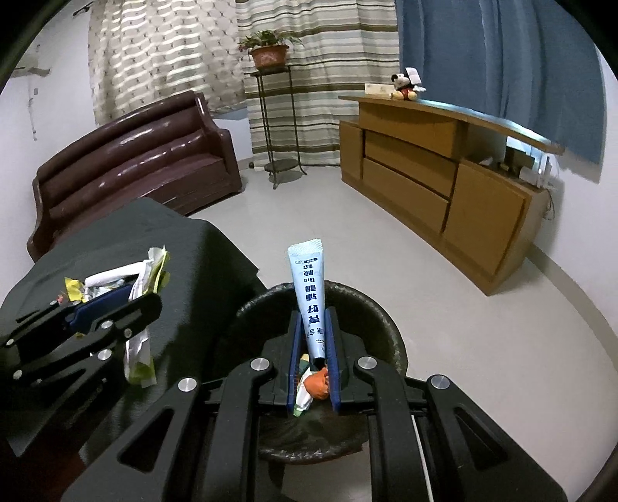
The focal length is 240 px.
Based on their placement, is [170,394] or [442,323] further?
[442,323]

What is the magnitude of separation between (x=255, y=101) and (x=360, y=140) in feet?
3.754

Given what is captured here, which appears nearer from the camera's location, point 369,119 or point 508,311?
point 508,311

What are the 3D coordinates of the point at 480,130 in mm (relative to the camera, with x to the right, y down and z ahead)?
(670, -518, 662)

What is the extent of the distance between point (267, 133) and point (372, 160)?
3.090 feet

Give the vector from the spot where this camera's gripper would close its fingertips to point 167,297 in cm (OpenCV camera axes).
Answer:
(-13.9, -0.1, 6.4)

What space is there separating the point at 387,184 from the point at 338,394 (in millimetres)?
1325

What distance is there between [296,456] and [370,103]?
1341 mm

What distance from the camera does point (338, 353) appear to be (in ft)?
0.271

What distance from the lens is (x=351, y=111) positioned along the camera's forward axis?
1594mm

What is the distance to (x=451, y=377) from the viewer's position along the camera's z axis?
1.983 feet

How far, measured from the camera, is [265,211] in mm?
1500

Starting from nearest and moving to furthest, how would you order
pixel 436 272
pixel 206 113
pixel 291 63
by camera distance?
pixel 436 272
pixel 291 63
pixel 206 113

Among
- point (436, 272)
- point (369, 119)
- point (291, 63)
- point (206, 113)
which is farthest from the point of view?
point (206, 113)

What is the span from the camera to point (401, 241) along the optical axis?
1144 millimetres

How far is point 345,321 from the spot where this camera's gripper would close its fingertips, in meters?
0.207

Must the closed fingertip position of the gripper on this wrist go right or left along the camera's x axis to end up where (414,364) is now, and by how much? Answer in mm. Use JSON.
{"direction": "right", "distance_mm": 332}

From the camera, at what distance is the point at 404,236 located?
1.176m

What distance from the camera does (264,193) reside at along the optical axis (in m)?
1.703

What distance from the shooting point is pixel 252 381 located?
6.7cm

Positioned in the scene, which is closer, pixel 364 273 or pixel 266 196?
pixel 364 273

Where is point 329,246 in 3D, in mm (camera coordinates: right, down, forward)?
(83, -66, 1175)

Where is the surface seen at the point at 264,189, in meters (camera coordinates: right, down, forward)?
(-0.374, -0.544, 1.754)

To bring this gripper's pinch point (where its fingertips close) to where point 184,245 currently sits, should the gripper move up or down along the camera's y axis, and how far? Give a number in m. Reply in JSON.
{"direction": "up", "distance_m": 0.054}

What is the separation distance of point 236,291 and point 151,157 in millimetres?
1914

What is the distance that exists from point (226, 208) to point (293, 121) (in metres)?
0.896

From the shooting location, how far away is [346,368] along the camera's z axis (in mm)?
75
